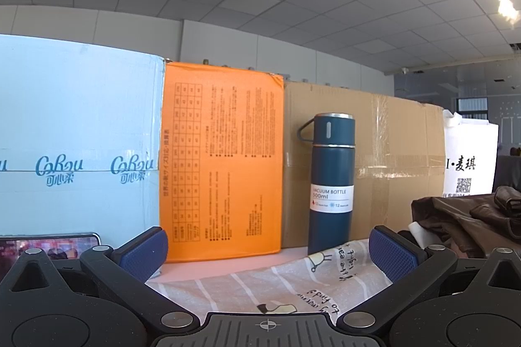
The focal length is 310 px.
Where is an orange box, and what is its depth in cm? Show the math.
Position in the image: (223, 117)
Edge pixels: (219, 258), (222, 67)
Size in the image = sqrt((222 - 219)^2 + (258 - 67)^2) = 191 px
Real size: about 27.9 cm
Depth = focal length * real size / size in the image = 310 * 27.9 / 191 = 45.3 cm
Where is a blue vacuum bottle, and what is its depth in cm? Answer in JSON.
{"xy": [334, 146], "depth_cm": 43.5}
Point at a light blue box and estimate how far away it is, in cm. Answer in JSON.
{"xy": [47, 131], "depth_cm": 25.4}
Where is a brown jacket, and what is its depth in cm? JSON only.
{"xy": [477, 224], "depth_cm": 26.2}
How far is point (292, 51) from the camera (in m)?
4.596
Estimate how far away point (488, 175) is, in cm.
68.7
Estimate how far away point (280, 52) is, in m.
4.491
